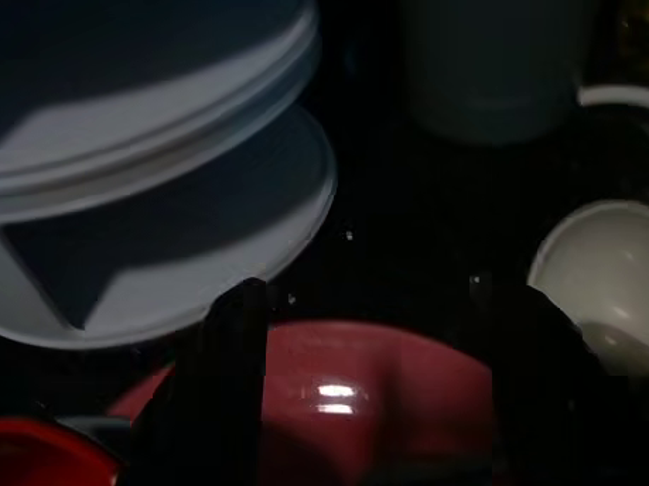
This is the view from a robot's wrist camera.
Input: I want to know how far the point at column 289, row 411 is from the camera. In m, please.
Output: It's about 0.238 meters away.
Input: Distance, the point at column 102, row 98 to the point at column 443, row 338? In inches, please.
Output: Best guess: 7.0 inches.
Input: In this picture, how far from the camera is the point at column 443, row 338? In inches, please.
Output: 10.3 inches, roughly.
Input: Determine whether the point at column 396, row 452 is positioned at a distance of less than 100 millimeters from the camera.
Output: no
